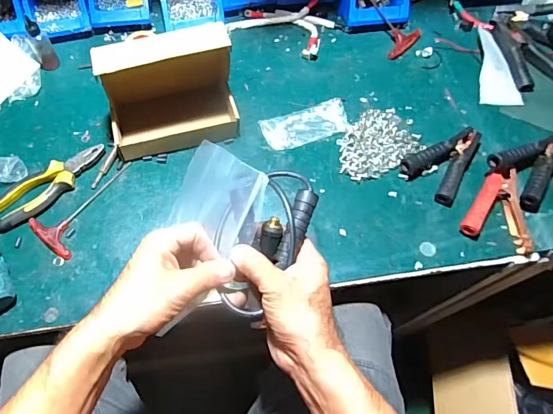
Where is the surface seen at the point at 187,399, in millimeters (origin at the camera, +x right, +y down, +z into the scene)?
(-208, 435, 962)

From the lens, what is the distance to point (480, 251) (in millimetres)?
636

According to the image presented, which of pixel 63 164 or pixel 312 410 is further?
pixel 63 164

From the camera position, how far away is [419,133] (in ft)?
2.35

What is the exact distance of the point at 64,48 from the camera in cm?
73.2

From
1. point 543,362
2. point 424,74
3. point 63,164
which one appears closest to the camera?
point 63,164

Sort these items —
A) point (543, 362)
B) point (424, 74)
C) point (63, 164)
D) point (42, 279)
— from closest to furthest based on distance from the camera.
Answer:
point (42, 279) < point (63, 164) < point (424, 74) < point (543, 362)

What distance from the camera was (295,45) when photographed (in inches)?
30.81

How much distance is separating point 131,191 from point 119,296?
308mm

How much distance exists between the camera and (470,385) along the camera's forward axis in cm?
105.7

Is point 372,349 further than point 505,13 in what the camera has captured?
No

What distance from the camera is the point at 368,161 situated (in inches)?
26.73

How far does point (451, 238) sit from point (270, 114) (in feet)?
1.09

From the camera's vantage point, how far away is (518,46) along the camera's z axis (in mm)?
770

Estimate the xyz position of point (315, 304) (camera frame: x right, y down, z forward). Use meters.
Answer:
(0.030, 0.084, 0.389)

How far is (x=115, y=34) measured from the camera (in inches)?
29.34

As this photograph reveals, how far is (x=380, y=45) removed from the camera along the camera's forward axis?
0.80 metres

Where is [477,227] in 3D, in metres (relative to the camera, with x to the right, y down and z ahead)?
(0.263, 0.024, 0.622)

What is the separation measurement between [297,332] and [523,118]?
587 mm

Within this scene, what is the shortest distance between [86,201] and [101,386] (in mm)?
345

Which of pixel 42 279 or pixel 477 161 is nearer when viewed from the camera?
pixel 42 279

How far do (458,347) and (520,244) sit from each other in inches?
20.79

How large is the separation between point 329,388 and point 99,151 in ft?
1.60
